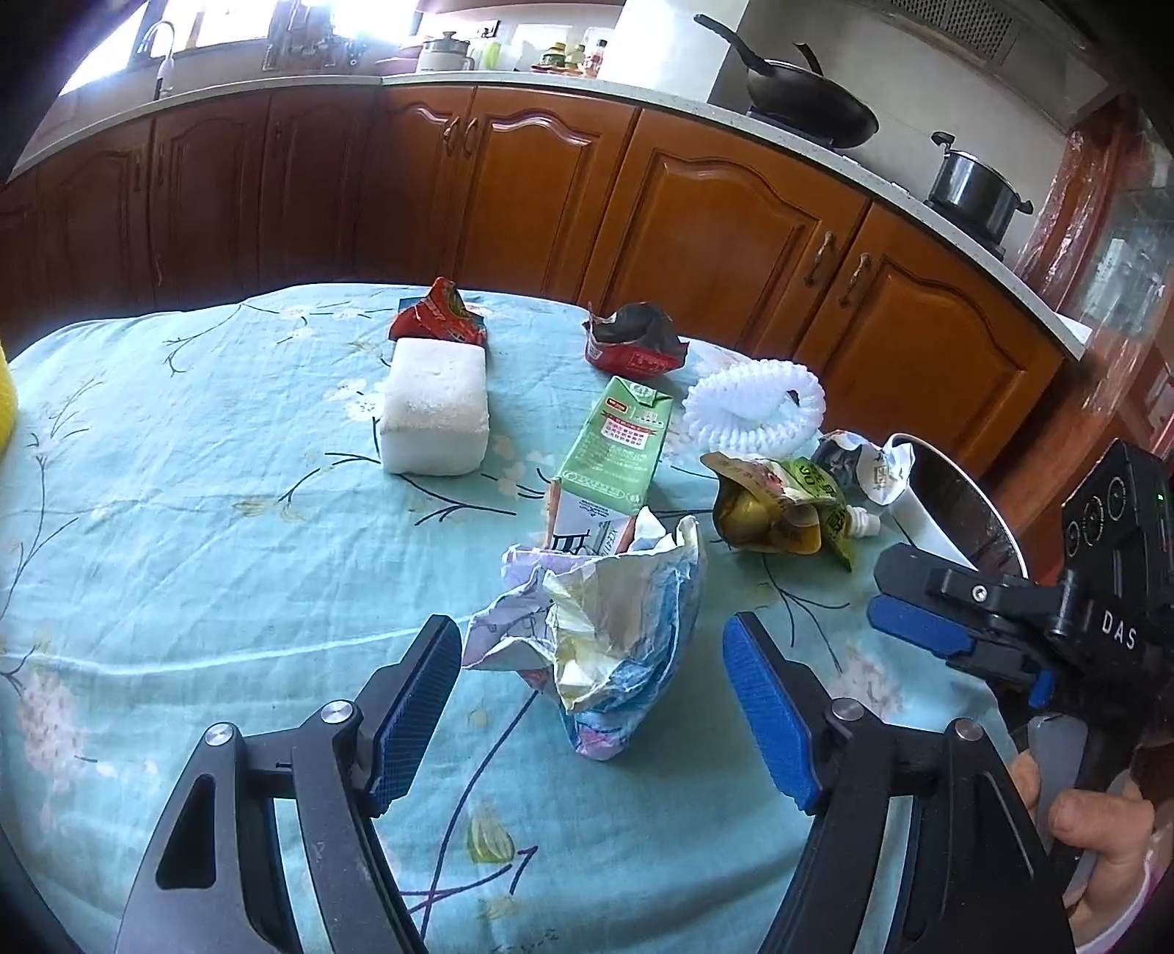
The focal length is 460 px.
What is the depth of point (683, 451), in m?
0.281
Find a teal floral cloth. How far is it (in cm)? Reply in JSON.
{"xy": [210, 544], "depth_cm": 14.8}
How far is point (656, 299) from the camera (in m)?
0.854
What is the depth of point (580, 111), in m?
0.679
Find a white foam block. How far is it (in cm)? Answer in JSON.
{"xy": [434, 428], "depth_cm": 19.6}
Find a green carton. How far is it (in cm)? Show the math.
Pixel: (605, 475)
Endpoints: (566, 457), (649, 484)
Size in the image = sqrt((649 - 566)^2 + (484 - 457)^2) = 87 px
Actual size ≈ 3.3 cm
Depth = focal length * actual size / size in the image = 460 * 3.3 / 87 = 17.4 cm
